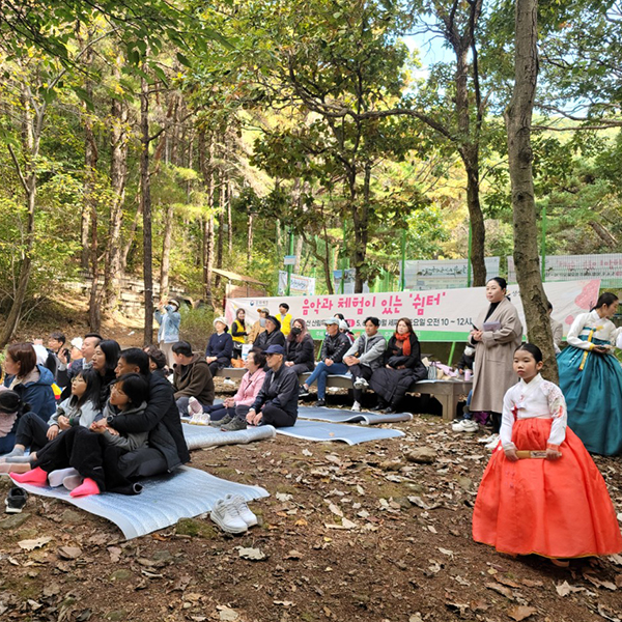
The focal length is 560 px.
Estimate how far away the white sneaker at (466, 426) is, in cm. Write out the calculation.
Edge pixels: (451, 425), (478, 425)
Actual size across the view ~ 34.9 cm
Size in the image = 478 - 451 = 27 px
Distance = focal length * actual size / size in the image = 560 * 34.9 / 27 = 723.9 cm
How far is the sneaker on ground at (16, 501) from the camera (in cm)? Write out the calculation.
Edge pixels: (15, 486), (15, 514)
Actual size across the view ~ 19.8 cm
Size in the image = 514 - 486 = 28 px
Distance = focal length * actual size / size in the image = 560 * 19.8 / 28 = 396.0 cm
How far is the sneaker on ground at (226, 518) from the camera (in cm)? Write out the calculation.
Edge pixels: (220, 499), (240, 534)
Actual size across the view ~ 27.6 cm
Size in the image = sqrt((240 - 220)**2 + (534 - 499)**2) = 40 px
Distance = focal length * actual size / size in the image = 560 * 27.6 / 40 = 386.4 cm
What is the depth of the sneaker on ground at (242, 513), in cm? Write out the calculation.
Edge pixels: (231, 495), (256, 525)
Actual size across the view ~ 27.8 cm
Size in the image = sqrt((256 - 231)**2 + (525 - 495)**2) = 39 px
Distance = focal length * actual size / size in the image = 560 * 27.8 / 39 = 399.2 cm
